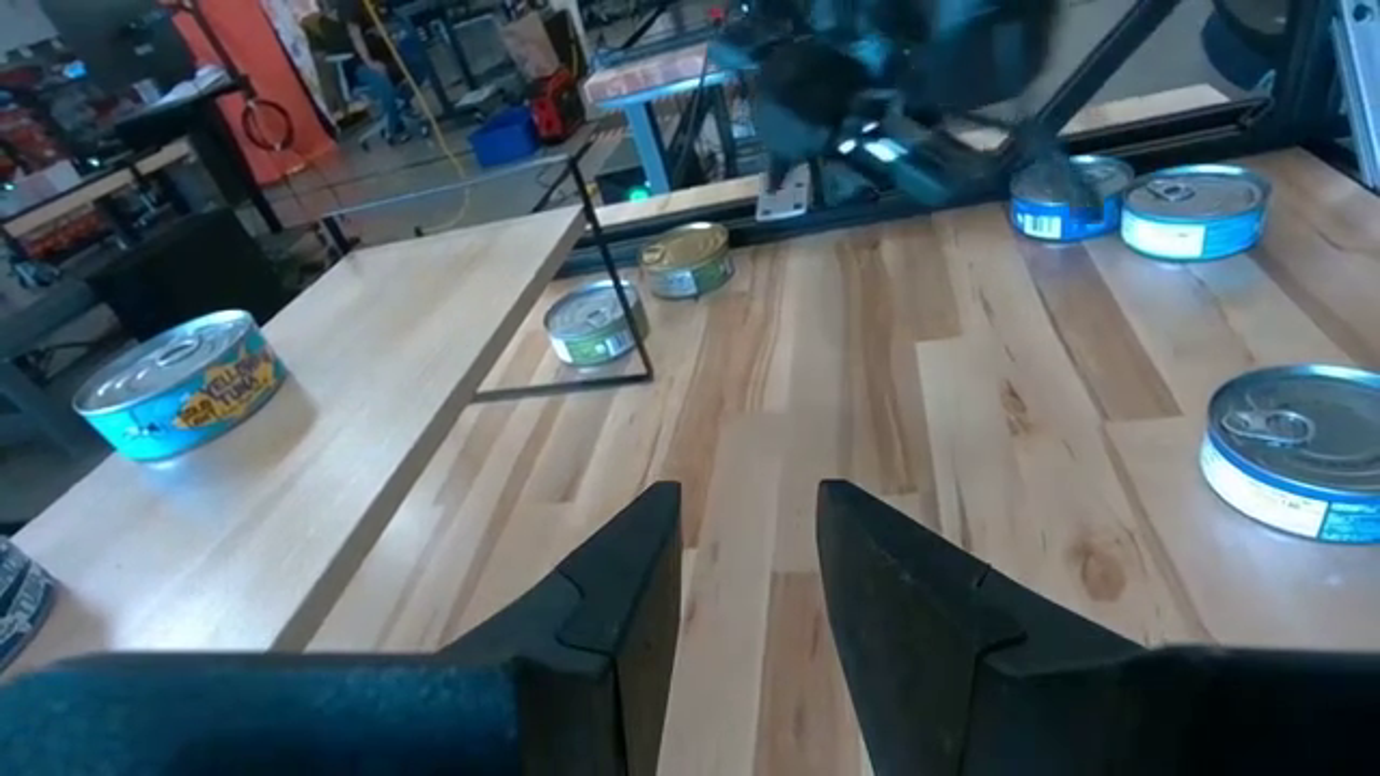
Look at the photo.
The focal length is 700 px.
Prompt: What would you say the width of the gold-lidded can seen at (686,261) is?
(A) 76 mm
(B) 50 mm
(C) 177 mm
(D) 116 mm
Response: A

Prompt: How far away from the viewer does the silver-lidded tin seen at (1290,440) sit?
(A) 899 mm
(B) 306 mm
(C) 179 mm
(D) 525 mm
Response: B

